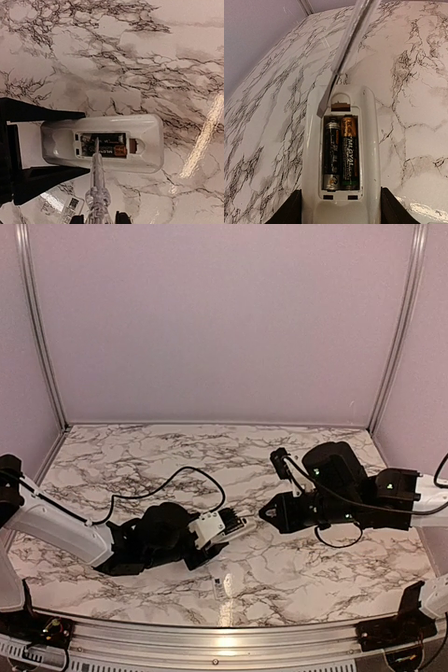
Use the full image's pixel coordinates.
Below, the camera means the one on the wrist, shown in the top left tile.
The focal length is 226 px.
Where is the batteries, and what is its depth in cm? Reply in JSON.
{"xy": [109, 144], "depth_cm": 19.1}
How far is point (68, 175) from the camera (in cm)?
20.5
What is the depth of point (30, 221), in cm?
29.3
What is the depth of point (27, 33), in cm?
42.9
